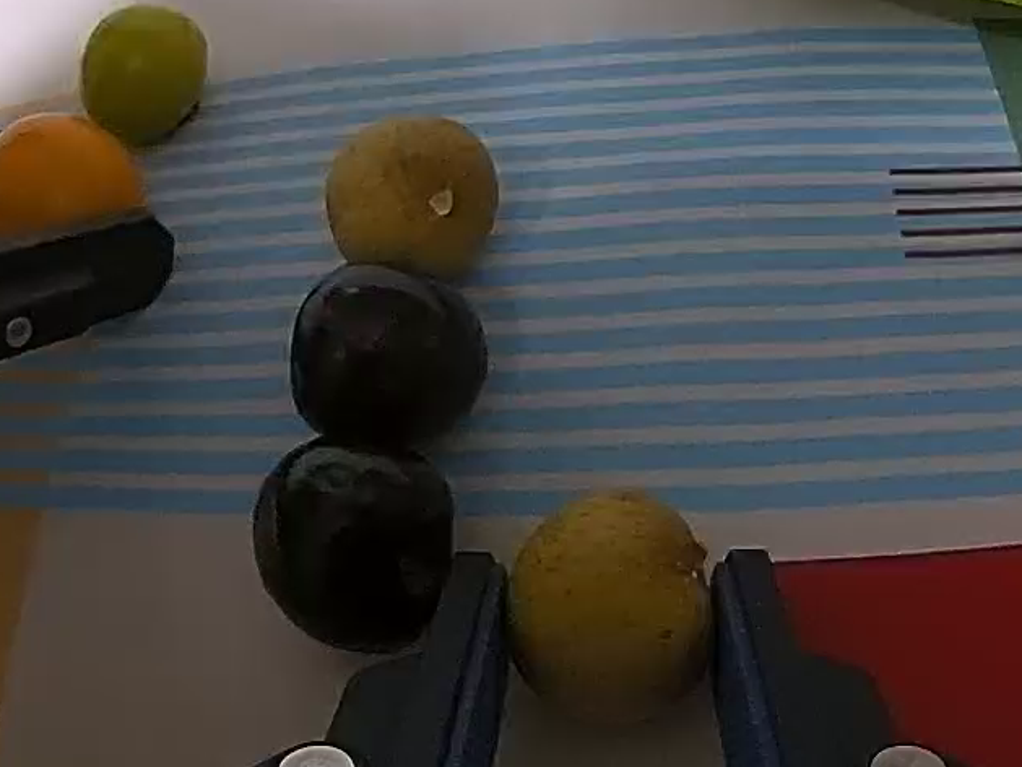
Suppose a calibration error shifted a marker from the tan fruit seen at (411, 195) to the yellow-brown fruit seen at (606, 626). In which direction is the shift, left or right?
right
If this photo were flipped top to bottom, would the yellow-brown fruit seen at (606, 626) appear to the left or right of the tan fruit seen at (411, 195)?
right
